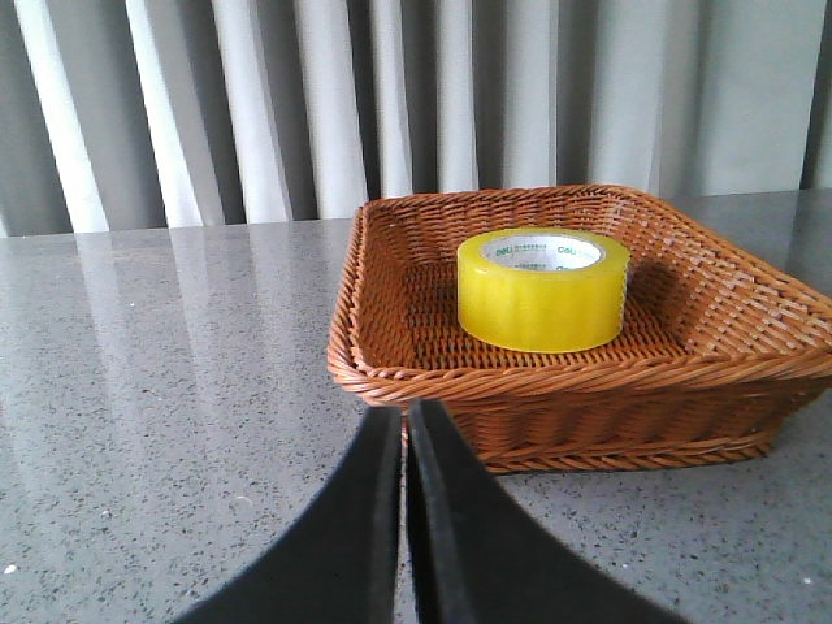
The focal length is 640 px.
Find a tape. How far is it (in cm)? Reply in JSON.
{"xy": [538, 289], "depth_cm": 38.0}
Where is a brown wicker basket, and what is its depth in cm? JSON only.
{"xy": [628, 415], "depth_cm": 28.7}
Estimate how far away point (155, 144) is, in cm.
73.9
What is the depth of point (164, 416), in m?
0.379
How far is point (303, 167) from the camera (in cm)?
79.0
